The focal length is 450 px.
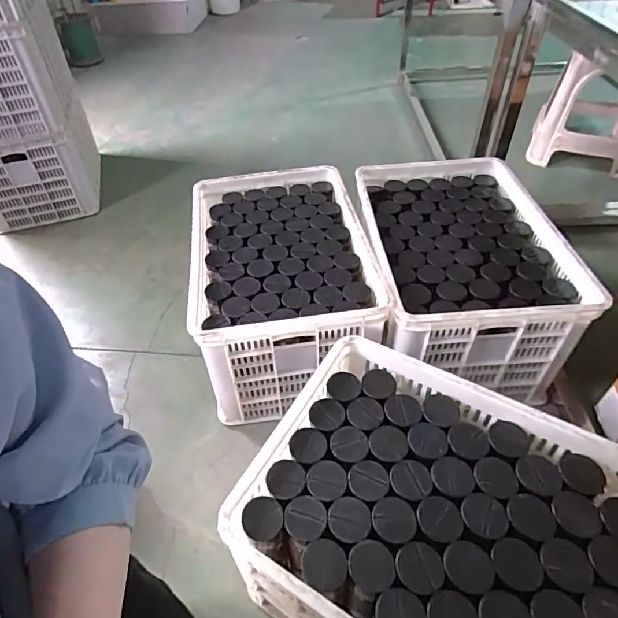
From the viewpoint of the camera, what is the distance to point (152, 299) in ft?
4.717

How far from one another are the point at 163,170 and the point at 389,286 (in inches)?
58.17

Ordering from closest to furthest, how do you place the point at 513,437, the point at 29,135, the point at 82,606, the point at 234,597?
the point at 82,606 < the point at 513,437 < the point at 234,597 < the point at 29,135

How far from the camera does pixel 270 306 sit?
3.219ft

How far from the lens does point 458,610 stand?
2.002ft

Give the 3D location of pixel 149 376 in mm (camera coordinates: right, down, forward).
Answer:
(-453, 187, 1241)

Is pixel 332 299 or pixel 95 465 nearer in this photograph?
pixel 95 465

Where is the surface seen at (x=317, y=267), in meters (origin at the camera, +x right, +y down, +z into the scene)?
(0.016, -0.102, 1.062)

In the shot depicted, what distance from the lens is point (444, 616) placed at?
0.606 m

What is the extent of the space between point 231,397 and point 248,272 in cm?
29.9

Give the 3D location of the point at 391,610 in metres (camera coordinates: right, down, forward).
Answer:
(0.104, 0.388, 0.614)

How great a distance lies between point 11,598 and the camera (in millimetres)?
311

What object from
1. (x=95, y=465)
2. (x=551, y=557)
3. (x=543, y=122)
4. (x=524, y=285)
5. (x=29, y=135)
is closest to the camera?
(x=95, y=465)

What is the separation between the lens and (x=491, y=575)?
0.635 m

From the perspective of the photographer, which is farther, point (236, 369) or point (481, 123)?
point (481, 123)

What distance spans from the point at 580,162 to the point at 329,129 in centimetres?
102.8

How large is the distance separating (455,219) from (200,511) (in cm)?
92.5

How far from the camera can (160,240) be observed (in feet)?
5.733

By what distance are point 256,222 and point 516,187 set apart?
0.693 m

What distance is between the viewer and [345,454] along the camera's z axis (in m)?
0.752

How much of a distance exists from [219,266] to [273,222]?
0.216 meters

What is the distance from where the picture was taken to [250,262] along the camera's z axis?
1072 mm

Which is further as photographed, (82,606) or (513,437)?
(513,437)
